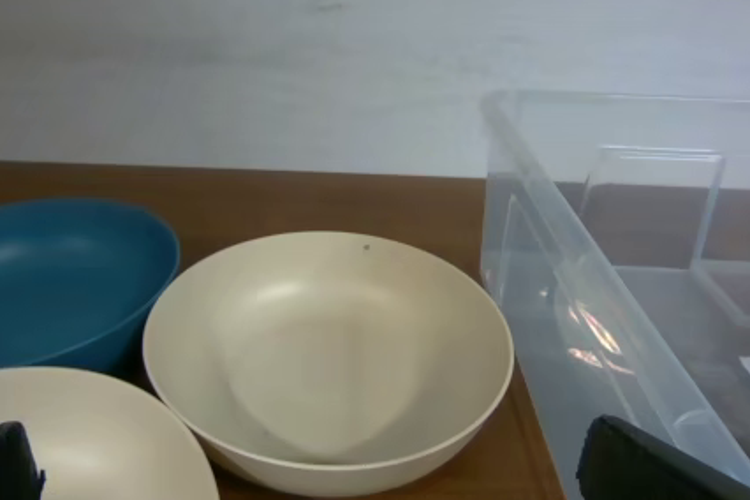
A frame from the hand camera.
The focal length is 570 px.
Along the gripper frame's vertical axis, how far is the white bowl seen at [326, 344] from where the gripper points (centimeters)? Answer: 14.7 down
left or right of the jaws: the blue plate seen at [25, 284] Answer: left
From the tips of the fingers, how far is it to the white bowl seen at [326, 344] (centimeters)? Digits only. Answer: 27.9
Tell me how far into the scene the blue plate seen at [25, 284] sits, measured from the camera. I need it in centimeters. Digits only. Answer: 42.6
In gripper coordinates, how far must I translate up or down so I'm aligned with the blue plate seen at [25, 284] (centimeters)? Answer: 13.9 down
